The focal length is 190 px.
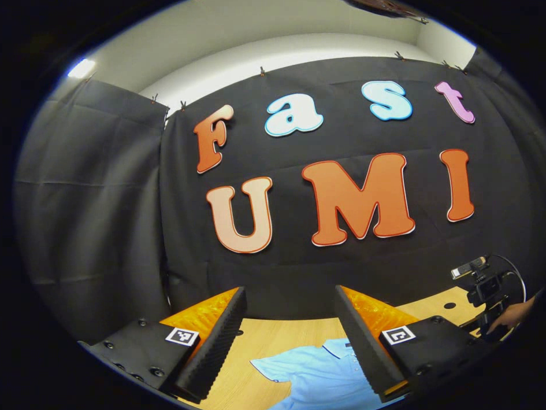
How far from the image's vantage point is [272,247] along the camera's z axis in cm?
68.3

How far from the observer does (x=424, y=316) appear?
375 millimetres

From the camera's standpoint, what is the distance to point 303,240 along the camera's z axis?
649 mm

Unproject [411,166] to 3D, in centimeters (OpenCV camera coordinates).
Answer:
(50.7, -16.9, 52.9)

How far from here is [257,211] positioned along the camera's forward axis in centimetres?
70.8

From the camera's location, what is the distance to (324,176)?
0.625m

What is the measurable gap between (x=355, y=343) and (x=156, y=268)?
35.05 inches

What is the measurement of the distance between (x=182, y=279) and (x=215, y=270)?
0.181m

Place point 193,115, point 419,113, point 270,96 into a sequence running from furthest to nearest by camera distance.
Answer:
point 193,115
point 270,96
point 419,113

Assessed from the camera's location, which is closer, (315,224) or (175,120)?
(315,224)

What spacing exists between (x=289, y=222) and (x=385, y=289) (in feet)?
1.628

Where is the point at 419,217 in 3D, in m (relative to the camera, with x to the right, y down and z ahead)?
(0.533, 0.049, 0.518)

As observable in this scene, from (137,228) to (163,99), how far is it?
3.796 feet

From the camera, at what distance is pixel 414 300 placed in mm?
506

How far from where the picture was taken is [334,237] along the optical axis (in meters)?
0.609

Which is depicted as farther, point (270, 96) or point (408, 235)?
point (270, 96)

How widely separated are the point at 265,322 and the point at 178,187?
835 millimetres

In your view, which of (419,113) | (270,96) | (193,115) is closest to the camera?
(419,113)

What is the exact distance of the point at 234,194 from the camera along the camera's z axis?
754mm

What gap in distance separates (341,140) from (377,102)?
0.922 feet

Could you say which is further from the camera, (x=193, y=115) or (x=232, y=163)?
(x=193, y=115)

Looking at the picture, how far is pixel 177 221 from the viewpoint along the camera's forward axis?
807 millimetres

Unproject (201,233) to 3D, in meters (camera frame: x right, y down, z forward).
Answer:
(-0.334, 0.147, 0.810)
